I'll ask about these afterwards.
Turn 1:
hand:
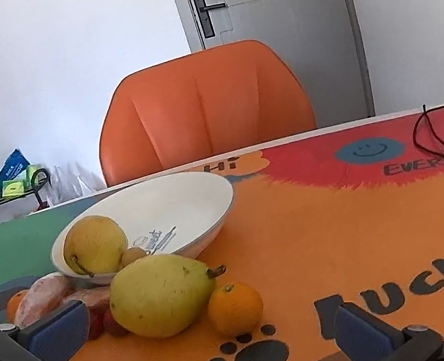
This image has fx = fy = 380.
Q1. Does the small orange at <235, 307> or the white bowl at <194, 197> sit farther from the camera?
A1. Checking the small orange at <235, 307> against the white bowl at <194, 197>, the farther from the camera turns out to be the white bowl.

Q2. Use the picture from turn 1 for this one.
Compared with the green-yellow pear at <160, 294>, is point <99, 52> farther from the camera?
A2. Yes.

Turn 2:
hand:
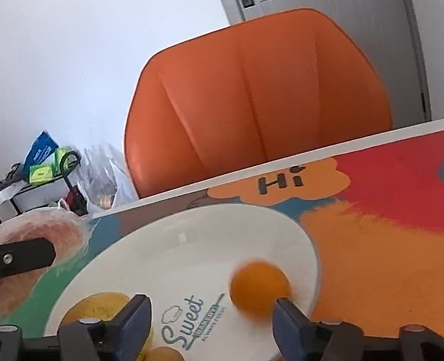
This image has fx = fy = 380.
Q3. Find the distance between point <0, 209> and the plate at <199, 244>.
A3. Straight-line distance, point <0, 209> to the plate at <199, 244>: 2.132 m.

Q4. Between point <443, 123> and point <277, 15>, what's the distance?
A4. From point <443, 123> to point <277, 15> it is 0.386 m.

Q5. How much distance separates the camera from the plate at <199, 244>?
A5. The distance from the camera to the plate at <199, 244> is 0.318 m.

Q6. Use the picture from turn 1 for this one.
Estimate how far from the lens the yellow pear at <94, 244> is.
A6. The scene depth at the yellow pear at <94, 244> is 0.325 m.

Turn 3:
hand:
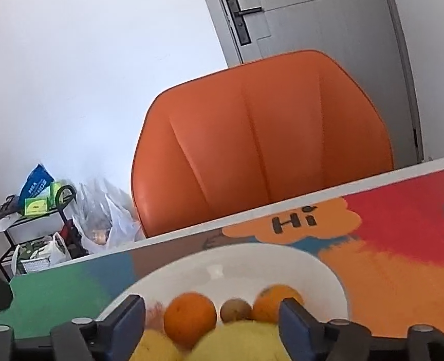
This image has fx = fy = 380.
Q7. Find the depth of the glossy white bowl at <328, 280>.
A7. Measured from the camera, the glossy white bowl at <328, 280> is 0.261 m away.

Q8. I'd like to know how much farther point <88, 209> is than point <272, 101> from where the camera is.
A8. Measured from the camera, point <88, 209> sits behind point <272, 101> by 1.139 m.

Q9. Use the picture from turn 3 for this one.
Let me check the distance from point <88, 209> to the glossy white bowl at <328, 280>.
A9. The estimated distance from the glossy white bowl at <328, 280> to point <88, 209> is 1.752 m.

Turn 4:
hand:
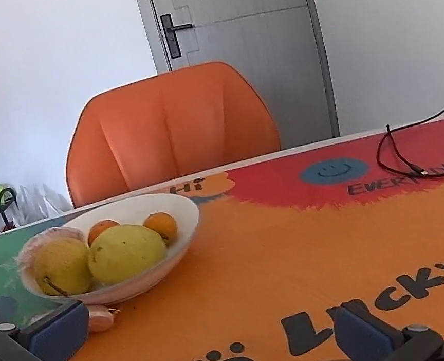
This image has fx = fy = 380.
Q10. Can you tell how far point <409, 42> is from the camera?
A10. In this image, the depth of point <409, 42> is roughly 1.112 m.

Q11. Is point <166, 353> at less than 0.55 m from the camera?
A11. Yes.

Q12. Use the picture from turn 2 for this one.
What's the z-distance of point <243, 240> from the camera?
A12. The range from the camera to point <243, 240> is 0.299 m.

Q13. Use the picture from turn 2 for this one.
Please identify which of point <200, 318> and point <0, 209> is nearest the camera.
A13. Of point <200, 318> and point <0, 209>, the one in front from the camera's view is point <200, 318>.

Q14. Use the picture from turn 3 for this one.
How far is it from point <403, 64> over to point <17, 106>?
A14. Between point <403, 64> and point <17, 106>, the distance is 2.025 m.

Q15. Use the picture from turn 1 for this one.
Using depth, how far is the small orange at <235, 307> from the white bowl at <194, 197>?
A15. The real-world distance between the small orange at <235, 307> and the white bowl at <194, 197> is approximately 0.209 m.

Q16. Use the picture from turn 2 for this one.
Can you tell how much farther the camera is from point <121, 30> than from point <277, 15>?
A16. Relative to the camera, point <121, 30> is deeper than point <277, 15> by 1.043 m.

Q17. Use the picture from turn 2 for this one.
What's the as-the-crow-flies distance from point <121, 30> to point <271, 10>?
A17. Taking depth into account, point <121, 30> and point <271, 10> are 0.721 m apart.

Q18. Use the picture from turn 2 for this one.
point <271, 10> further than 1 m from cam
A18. Yes.

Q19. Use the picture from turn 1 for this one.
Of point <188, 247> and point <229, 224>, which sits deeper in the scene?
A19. In terms of distance to the camera, between point <188, 247> and point <229, 224> the larger belongs to point <229, 224>.

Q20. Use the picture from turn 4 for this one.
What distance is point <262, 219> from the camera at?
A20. Relative to the camera, point <262, 219> sits at a depth of 0.433 m.

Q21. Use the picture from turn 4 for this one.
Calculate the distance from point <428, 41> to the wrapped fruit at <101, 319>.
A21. Measured point to point, point <428, 41> and the wrapped fruit at <101, 319> are 1.160 m apart.

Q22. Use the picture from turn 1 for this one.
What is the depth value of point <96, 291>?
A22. The range from the camera to point <96, 291> is 0.301 m.

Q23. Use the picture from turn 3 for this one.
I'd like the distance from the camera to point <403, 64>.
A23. Point <403, 64> lies at roughly 1.704 m from the camera.

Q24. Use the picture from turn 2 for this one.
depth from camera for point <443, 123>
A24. Along the camera's viewing axis, point <443, 123> is 0.423 m out.

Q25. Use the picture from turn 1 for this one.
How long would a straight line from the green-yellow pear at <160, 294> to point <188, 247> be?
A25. Taking depth into account, the green-yellow pear at <160, 294> and point <188, 247> are 0.072 m apart.

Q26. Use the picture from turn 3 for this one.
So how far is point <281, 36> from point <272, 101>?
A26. In the real scene, point <281, 36> and point <272, 101> are separated by 1.146 m, point to point.

